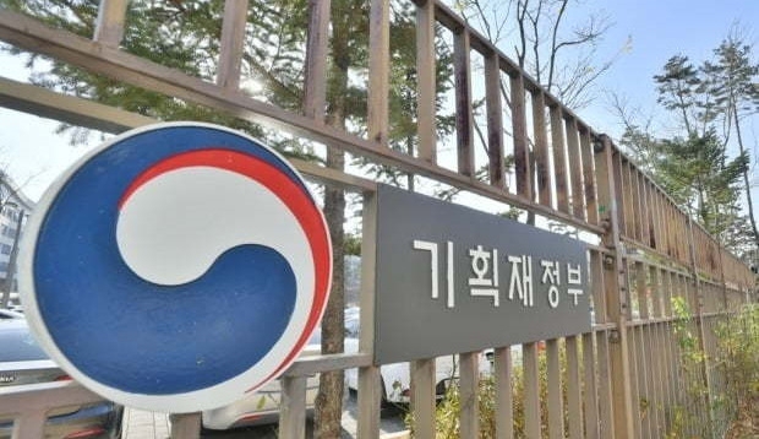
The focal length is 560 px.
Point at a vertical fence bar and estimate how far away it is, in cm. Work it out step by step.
Position in the image: (463, 102)
Opposite edges: (460, 30), (467, 174)
Size in the image = √((467 - 460)² + (174 - 30)²) = 144 px
True size ≈ 48.0 cm
Distance = focal length · true size / size in the image = 560 · 48.0 / 144 = 186.7 cm
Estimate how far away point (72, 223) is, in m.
0.966
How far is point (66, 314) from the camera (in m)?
0.955
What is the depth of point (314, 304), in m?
1.196
